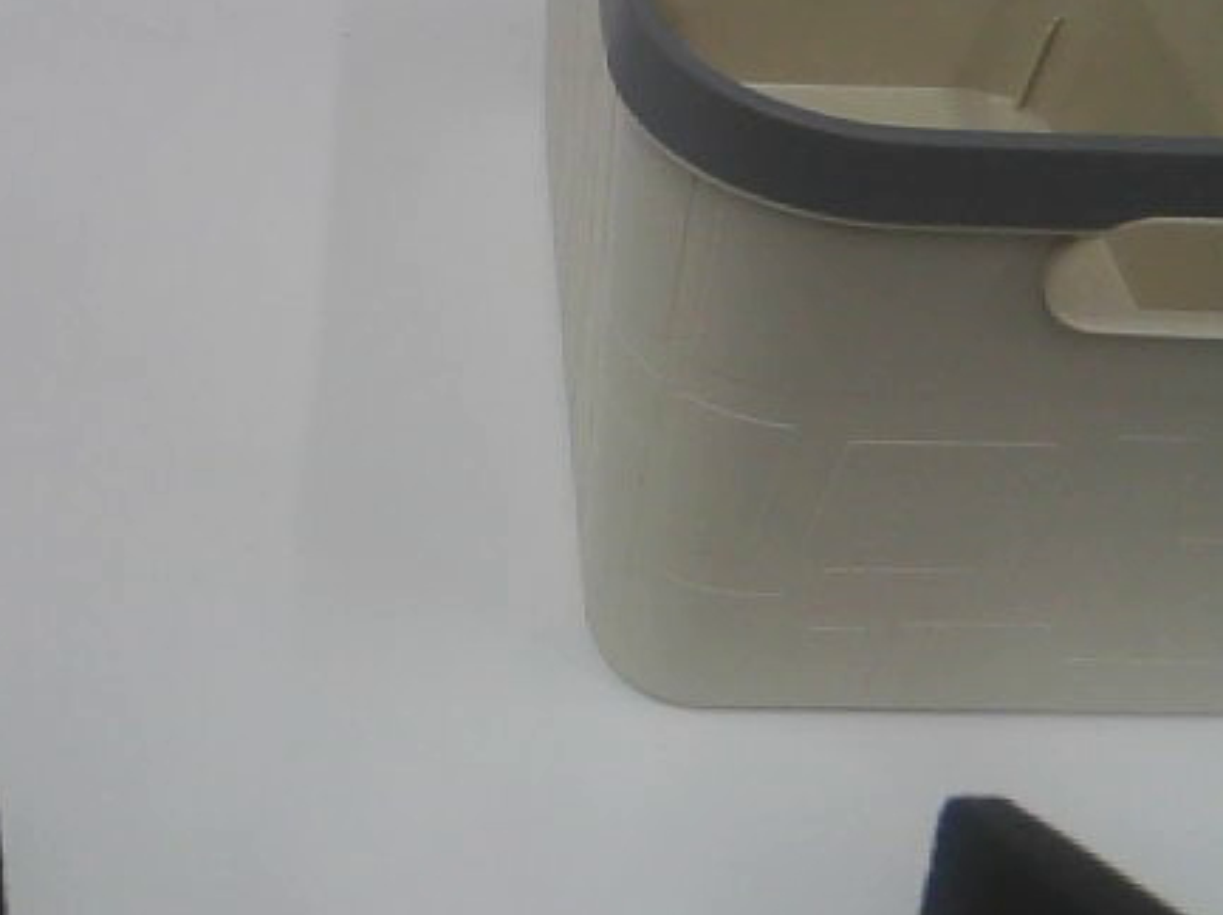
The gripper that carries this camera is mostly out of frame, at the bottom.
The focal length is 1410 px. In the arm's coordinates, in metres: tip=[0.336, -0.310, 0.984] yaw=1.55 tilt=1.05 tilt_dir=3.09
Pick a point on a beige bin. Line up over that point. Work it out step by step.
Beige bin: pixel (916, 498)
Where the gripper would land: below the picture
Error right in the picture ≈ 0.118 m
Error up in the picture ≈ 0.162 m
Picture right, in the arm's axes = (cos(yaw), sin(yaw)) = (cos(1.55), sin(1.55)) = (0.021, 1.000)
Picture up, in the arm's axes = (-sin(yaw), cos(yaw)) = (-1.000, 0.021)
Move = error right × picture right + error up × picture up = 0.118 × (0.021, 1.000) + 0.162 × (-1.000, 0.021) = (-0.160, 0.121) m
New position = tip + move = (0.336, -0.310) + (-0.160, 0.121) = (0.176, -0.189) m
Distance to move = √((-0.160)² + 0.121²) = 0.201 m
Lined up before the move (within 0.02 m)? 0.201 ≥ 0.02, so no
